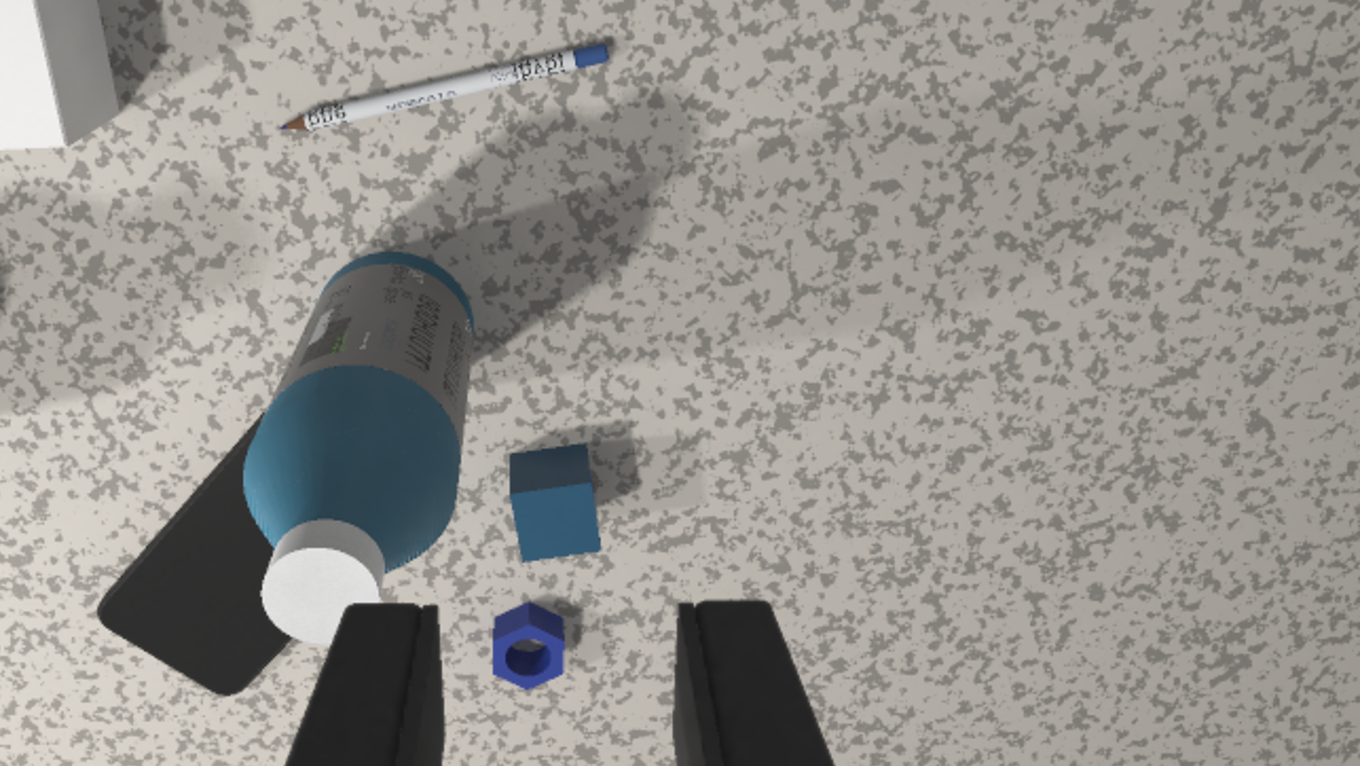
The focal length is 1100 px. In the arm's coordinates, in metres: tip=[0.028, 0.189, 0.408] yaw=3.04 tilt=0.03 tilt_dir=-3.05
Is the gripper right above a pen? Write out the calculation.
Pen: at (451, 87)
Going straight down, the gripper lands at: (533, 109)
Offset right in the picture ≈ -0.030 m
Offset up in the picture ≈ 0.009 m
Picture right, in the arm's axes = (cos(yaw), sin(yaw)) = (cos(3.04), sin(3.04)) = (-0.995, 0.101)
Picture up, in the arm's axes = (-sin(yaw), cos(yaw)) = (-0.101, -0.995)
Move = offset right × picture right + offset up × picture up = -0.030 × (-0.995, 0.101) + 0.009 × (-0.101, -0.995) = (0.029, -0.012) m
New position = tip + move = (0.028, 0.189) + (0.029, -0.012) = (0.057, 0.177) m
Distance to move = √(0.029² + (-0.012)²) = 0.031 m
Lined up (within 0.02 m)? 0.031 ≥ 0.02, so no
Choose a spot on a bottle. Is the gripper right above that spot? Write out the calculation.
Bottle: at (362, 439)
Going straight down, the gripper lands at: (533, 109)
Offset right in the picture ≈ -0.050 m
Offset up in the picture ≈ -0.064 m
Picture right, in the arm's axes = (cos(yaw), sin(yaw)) = (cos(3.04), sin(3.04)) = (-0.995, 0.101)
Picture up, in the arm's axes = (-sin(yaw), cos(yaw)) = (-0.101, -0.995)
Move = offset right × picture right + offset up × picture up = -0.050 × (-0.995, 0.101) + (-0.064) × (-0.101, -0.995) = (0.056, 0.059) m
New position = tip + move = (0.028, 0.189) + (0.056, 0.059) = (0.084, 0.248) m
Distance to move = √(0.056² + 0.059²) = 0.081 m
Lined up (within 0.02 m)? 0.081 ≥ 0.02, so no
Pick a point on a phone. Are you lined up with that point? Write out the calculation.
Phone: at (201, 587)
Going straight down, the gripper lands at: (533, 109)
Offset right in the picture ≈ -0.148 m
Offset up in the picture ≈ -0.208 m
Picture right, in the arm's axes = (cos(yaw), sin(yaw)) = (cos(3.04), sin(3.04)) = (-0.995, 0.101)
Picture up, in the arm's axes = (-sin(yaw), cos(yaw)) = (-0.101, -0.995)
Move = offset right × picture right + offset up × picture up = -0.148 × (-0.995, 0.101) + (-0.208) × (-0.101, -0.995) = (0.168, 0.192) m
New position = tip + move = (0.028, 0.189) + (0.168, 0.192) = (0.196, 0.381) m
Distance to move = √(0.168² + 0.192²) = 0.255 m
Lined up (within 0.02 m)? 0.255 ≥ 0.02, so no
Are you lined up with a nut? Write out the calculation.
Nut: at (536, 661)
Going straight down, the gripper lands at: (533, 109)
Offset right in the picture ≈ -0.001 m
Offset up in the picture ≈ -0.253 m
Picture right, in the arm's axes = (cos(yaw), sin(yaw)) = (cos(3.04), sin(3.04)) = (-0.995, 0.101)
Picture up, in the arm's axes = (-sin(yaw), cos(yaw)) = (-0.101, -0.995)
Move = offset right × picture right + offset up × picture up = -0.001 × (-0.995, 0.101) + (-0.253) × (-0.101, -0.995) = (0.027, 0.252) m
New position = tip + move = (0.028, 0.189) + (0.027, 0.252) = (0.055, 0.441) m
Distance to move = √(0.027² + 0.252²) = 0.253 m
Lined up (within 0.02 m)? 0.253 ≥ 0.02, so no
